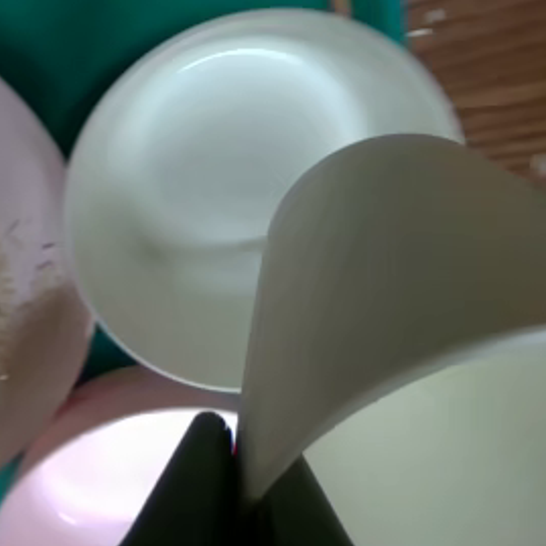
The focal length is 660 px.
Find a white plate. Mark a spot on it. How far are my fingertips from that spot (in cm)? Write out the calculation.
Where the fingertips would meet: at (232, 446), depth ≈ 9.5 cm
White plate: at (270, 86), depth ≈ 21.9 cm
Forward = object depth - fingertip depth = 21.9 - 9.5 = 12.4 cm
Right of the fingertips ≈ 1.1 cm
Down from the fingertips ≈ -7.6 cm
Straight-line distance = sqrt(forward^2 + right^2 + down^2) = sqrt(12.4^2 + 1.1^2 + (-7.6)^2) = 14.6 cm
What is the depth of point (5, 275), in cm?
22.5
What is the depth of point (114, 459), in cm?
26.5
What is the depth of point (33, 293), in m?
0.229
